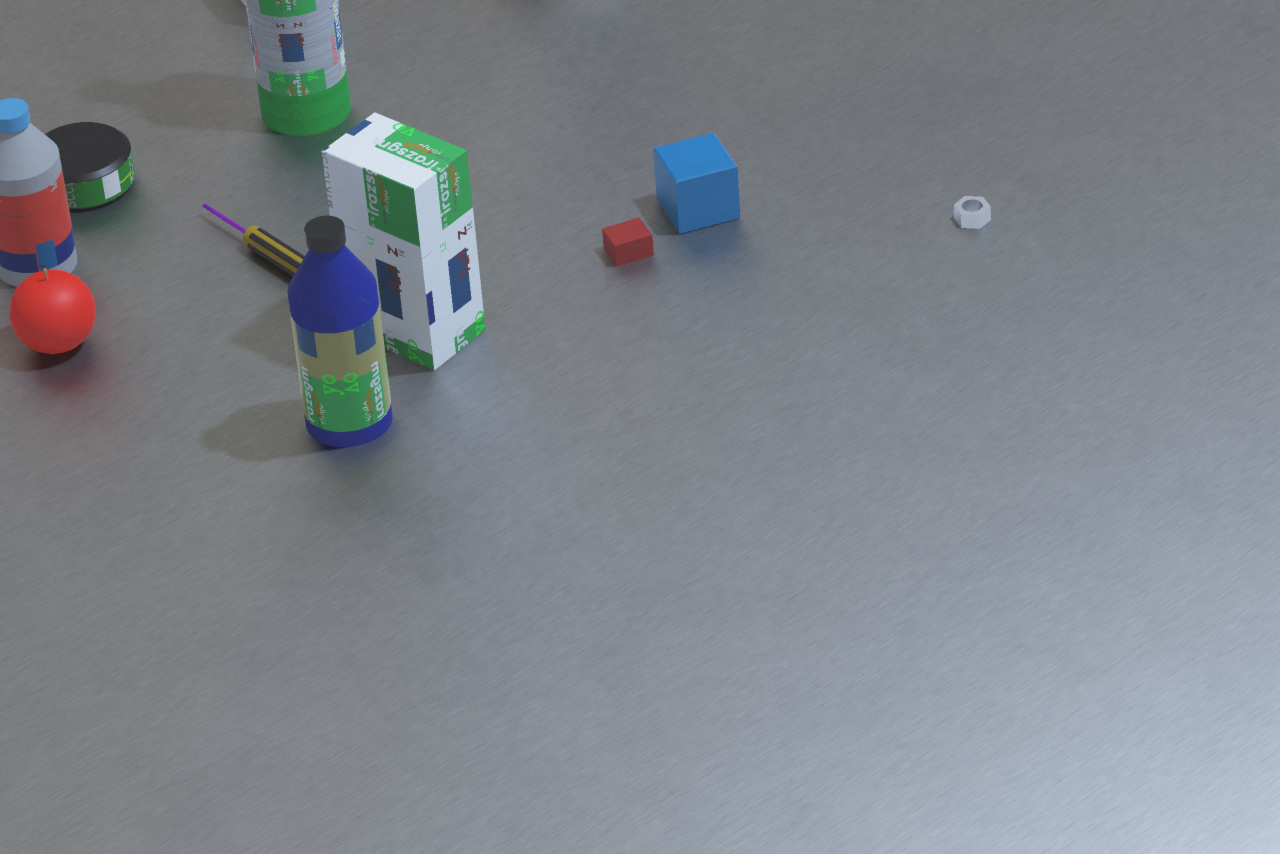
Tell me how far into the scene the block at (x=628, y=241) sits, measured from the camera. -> 12 feet
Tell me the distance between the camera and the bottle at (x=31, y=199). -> 11 feet
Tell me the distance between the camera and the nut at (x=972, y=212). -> 12 feet
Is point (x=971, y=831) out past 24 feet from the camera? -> no
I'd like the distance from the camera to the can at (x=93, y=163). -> 12 feet
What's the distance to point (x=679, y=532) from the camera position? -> 11 feet
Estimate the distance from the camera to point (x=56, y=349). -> 11 feet
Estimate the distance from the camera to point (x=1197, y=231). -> 12 feet
